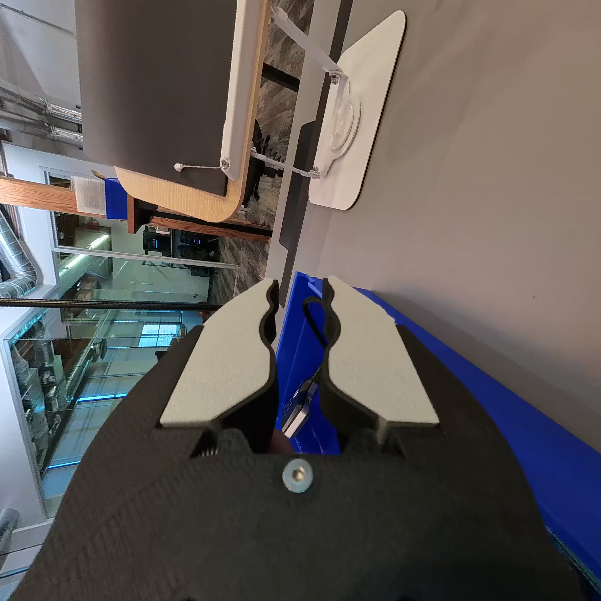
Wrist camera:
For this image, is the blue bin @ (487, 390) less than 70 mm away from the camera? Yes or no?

no

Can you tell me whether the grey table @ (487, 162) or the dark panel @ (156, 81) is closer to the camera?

Looks like the grey table.

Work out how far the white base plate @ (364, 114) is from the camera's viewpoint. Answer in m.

It's roughly 0.345 m from the lens.

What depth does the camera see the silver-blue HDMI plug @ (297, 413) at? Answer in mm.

271 mm, roughly.

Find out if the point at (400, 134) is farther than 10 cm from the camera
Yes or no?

yes

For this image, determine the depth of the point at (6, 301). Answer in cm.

About 137.3 cm from the camera.

